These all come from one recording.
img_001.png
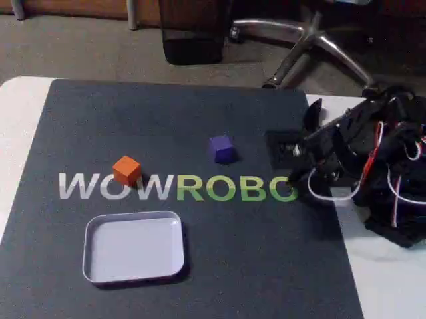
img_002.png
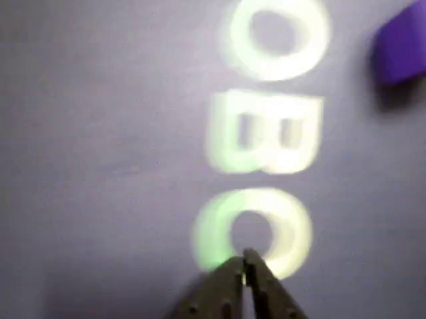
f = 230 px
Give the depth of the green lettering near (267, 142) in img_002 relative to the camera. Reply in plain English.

The estimated depth of the green lettering near (267, 142) in img_002 from the camera is 11.5 cm.

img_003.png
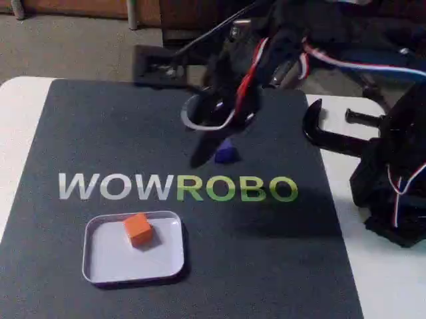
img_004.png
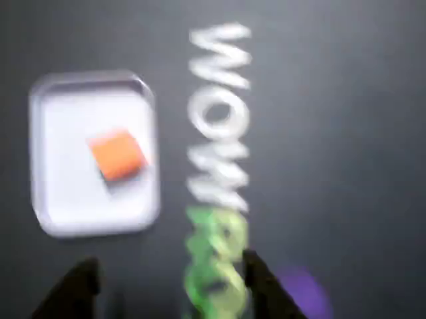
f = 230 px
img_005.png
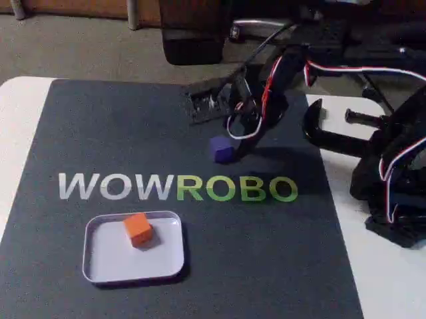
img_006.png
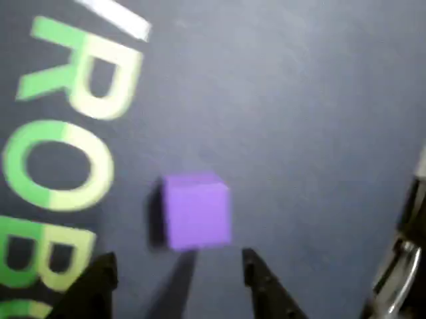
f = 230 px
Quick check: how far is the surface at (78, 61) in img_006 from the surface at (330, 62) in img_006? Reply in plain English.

The straight-line distance between the surface at (78, 61) in img_006 and the surface at (330, 62) in img_006 is 14.7 cm.

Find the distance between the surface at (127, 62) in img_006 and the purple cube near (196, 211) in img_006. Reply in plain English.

A string stretched from the surface at (127, 62) in img_006 to the purple cube near (196, 211) in img_006 would measure 8.4 cm.

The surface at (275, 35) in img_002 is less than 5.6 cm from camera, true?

No

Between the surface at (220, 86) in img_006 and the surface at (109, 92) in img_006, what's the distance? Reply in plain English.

The real-world distance between the surface at (220, 86) in img_006 and the surface at (109, 92) in img_006 is approximately 6.1 cm.

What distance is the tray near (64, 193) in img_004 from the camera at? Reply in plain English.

From the look of it, the tray near (64, 193) in img_004 is 21.8 cm from the camera.

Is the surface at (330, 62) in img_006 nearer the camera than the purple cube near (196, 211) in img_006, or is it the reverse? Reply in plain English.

Between the surface at (330, 62) in img_006 and the purple cube near (196, 211) in img_006, the one that comes first in depth is the purple cube near (196, 211) in img_006.

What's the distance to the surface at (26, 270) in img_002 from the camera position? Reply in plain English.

Looking through the camera, the surface at (26, 270) in img_002 is about 9.7 cm away.

